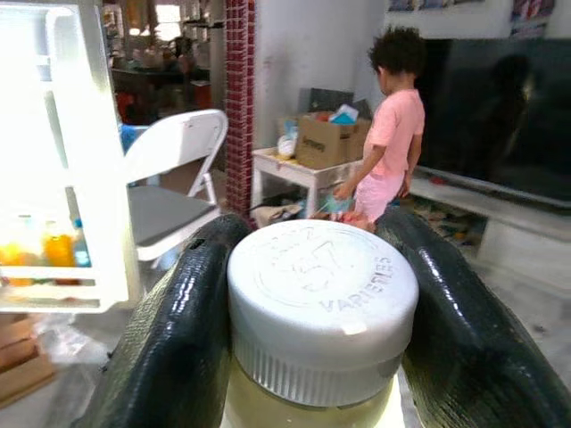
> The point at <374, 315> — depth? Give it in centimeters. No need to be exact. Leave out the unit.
6
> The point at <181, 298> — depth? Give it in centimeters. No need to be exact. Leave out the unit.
6
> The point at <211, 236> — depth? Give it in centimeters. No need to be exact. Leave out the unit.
8
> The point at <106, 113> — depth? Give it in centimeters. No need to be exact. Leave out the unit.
77
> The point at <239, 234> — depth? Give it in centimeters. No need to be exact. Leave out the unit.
8
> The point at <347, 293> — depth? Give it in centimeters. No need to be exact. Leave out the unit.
6
